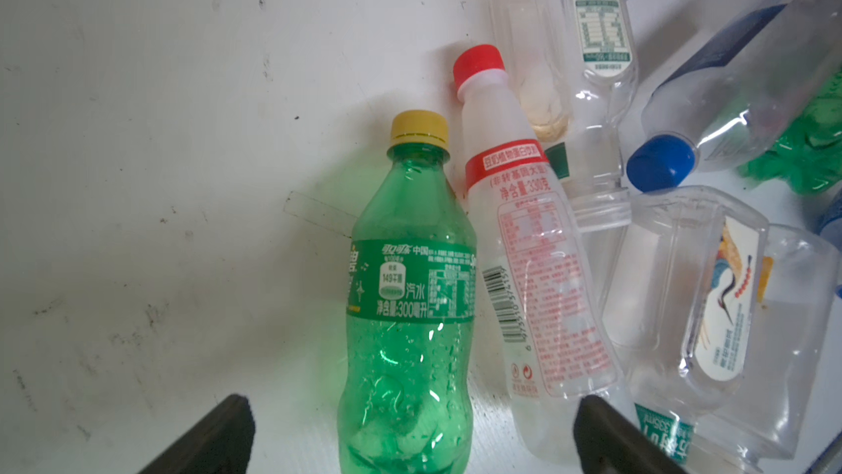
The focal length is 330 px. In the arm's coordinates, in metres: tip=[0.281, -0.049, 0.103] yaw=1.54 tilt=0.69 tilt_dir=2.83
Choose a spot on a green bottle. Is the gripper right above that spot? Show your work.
Green bottle: pixel (404, 413)
Spot straight below the gripper: (393, 379)
Gap right in the picture ~ 0.004 m
Gap up in the picture ~ -0.012 m
Picture right, in the arm's axes = (cos(yaw), sin(yaw)) = (cos(1.54), sin(1.54)) = (0.031, 1.000)
Picture up, in the arm's axes = (-sin(yaw), cos(yaw)) = (-1.000, 0.031)
Move = gap right * picture right + gap up * picture up = 0.004 * (0.031, 1.000) + (-0.012) * (-1.000, 0.031) = (0.012, 0.004) m
Target = tip + move = (0.281, -0.049) + (0.012, 0.004) = (0.293, -0.045) m
Length of the move = sqrt(0.012**2 + 0.004**2) = 0.013 m
Lined up (within 0.02 m)? 0.013 < 0.02, so yes
